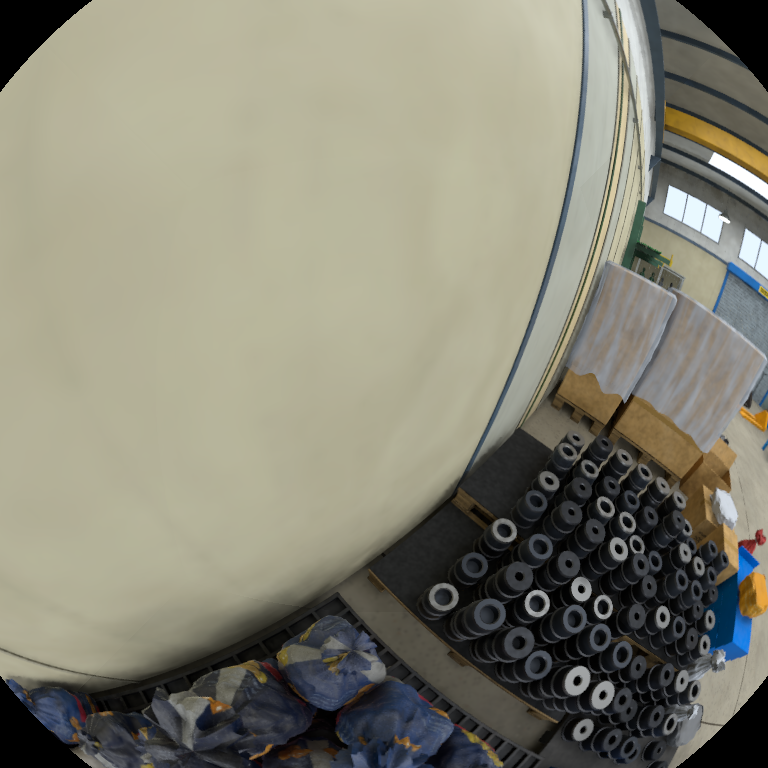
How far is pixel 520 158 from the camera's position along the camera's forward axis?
383mm

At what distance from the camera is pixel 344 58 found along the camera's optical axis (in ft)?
0.47

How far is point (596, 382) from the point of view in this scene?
5.844ft

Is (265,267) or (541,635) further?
(541,635)

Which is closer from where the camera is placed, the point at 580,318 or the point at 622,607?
the point at 622,607

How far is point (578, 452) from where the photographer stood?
1174 millimetres

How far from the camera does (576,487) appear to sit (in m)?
0.94

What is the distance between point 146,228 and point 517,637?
3.665 ft

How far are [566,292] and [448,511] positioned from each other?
1.10 meters

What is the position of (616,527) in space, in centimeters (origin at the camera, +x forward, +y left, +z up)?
(80.2, -93.4, -57.7)

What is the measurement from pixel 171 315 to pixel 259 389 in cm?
13.2

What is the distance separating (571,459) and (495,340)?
31.09 inches

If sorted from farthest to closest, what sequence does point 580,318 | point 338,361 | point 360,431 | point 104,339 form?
point 580,318 > point 360,431 > point 338,361 > point 104,339

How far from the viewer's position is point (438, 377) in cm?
58.2

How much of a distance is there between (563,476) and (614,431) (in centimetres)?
119.7

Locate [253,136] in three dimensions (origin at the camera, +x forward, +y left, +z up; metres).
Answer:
(0.156, 0.105, 0.198)

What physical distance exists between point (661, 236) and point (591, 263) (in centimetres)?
957.3

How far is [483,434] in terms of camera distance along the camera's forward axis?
1127 mm

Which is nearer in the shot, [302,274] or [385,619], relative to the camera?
[302,274]

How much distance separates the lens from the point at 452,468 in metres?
1.08

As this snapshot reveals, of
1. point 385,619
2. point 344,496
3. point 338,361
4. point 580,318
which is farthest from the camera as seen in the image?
point 580,318

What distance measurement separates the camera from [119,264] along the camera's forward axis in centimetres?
14.1

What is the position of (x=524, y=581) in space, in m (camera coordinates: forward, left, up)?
(0.692, -0.442, -0.621)
